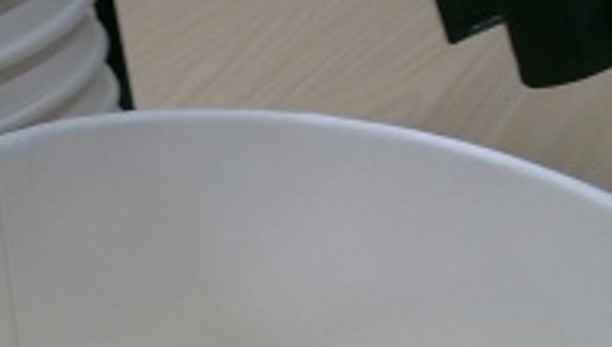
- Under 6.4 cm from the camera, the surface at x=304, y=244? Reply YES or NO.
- NO.
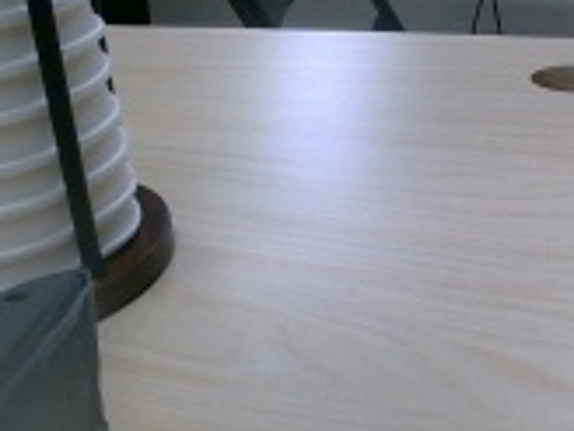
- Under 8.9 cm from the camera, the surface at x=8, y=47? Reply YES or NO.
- NO.
